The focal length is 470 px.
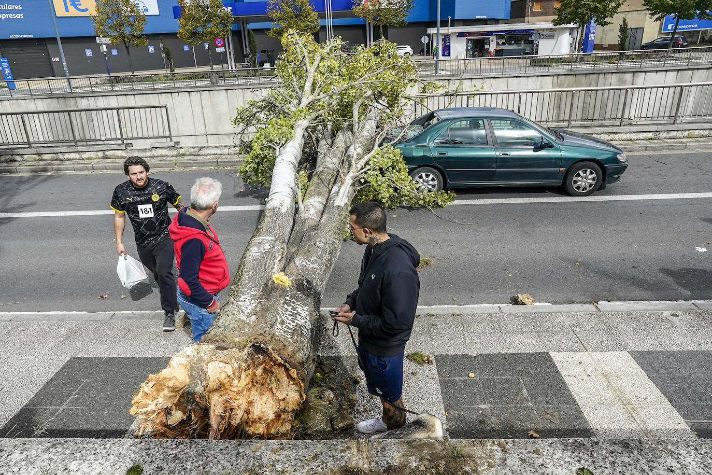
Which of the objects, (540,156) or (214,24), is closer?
(540,156)

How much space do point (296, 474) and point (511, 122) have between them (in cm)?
813

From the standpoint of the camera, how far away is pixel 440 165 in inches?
353

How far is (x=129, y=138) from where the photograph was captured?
13430 mm

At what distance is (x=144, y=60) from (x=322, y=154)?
40.6 meters

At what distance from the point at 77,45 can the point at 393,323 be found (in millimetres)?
46972

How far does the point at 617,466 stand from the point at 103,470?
2.37 metres

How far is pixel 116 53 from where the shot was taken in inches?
1610

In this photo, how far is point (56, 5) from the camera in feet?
124

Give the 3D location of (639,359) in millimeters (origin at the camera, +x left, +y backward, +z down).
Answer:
(-2665, -4441, 1146)

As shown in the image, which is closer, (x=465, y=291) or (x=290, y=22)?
(x=465, y=291)

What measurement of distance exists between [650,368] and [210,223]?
7009 mm

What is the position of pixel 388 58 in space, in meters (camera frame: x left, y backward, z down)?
(-0.70, -10.15, -3.84)

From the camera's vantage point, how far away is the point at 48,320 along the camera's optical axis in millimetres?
5469

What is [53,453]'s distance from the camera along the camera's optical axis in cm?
233

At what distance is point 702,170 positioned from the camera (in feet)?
33.6

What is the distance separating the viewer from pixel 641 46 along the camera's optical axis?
42.1m

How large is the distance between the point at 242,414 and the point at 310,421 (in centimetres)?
79

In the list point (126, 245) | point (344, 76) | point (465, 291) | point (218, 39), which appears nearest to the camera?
point (465, 291)

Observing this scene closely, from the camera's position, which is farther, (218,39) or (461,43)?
(461,43)

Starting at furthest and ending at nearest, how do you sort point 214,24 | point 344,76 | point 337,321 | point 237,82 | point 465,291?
1. point 214,24
2. point 237,82
3. point 344,76
4. point 465,291
5. point 337,321

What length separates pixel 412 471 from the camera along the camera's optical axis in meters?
2.20

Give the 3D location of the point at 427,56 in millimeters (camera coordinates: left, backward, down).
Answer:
(-6304, -41844, -16025)
